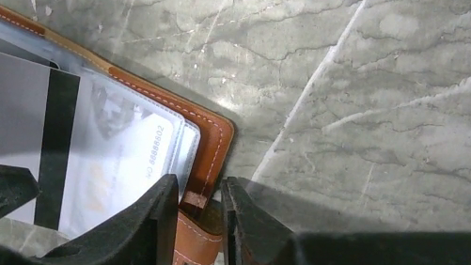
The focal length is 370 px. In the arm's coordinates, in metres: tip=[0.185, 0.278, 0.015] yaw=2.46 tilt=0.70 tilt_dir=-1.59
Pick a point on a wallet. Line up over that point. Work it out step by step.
Wallet: pixel (199, 134)
Where the gripper would land: (206, 180)
Error right in the image ≈ -0.001 m
Error up in the image ≈ 0.021 m
Image right, in the arm's axes = (cos(yaw), sin(yaw)) = (cos(2.46), sin(2.46)) = (-0.777, 0.630)
Image up, in the arm's axes = (-sin(yaw), cos(yaw)) = (-0.630, -0.777)
Move = error right × image right + error up × image up = -0.001 × (-0.777, 0.630) + 0.021 × (-0.630, -0.777) = (-0.012, -0.017) m
Goal = tip + move = (0.185, 0.278) + (-0.012, -0.017) = (0.173, 0.261) m
Distance to move = √((-0.012)² + (-0.017)²) = 0.021 m
Already lined up (within 0.02 m)? 0.021 ≥ 0.02, so no
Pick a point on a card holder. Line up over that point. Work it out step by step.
Card holder: pixel (199, 221)
Where the gripper would land: (206, 180)
Error right in the image ≈ -0.003 m
Error up in the image ≈ -0.020 m
Image right, in the arm's axes = (cos(yaw), sin(yaw)) = (cos(2.46), sin(2.46)) = (-0.777, 0.630)
Image up, in the arm's axes = (-sin(yaw), cos(yaw)) = (-0.630, -0.777)
Move = error right × image right + error up × image up = -0.003 × (-0.777, 0.630) + (-0.020) × (-0.630, -0.777) = (0.015, 0.014) m
Goal = tip + move = (0.185, 0.278) + (0.015, 0.014) = (0.200, 0.292) m
Distance to move = √(0.015² + 0.014²) = 0.021 m
Already lined up (within 0.02 m)? 0.021 ≥ 0.02, so no
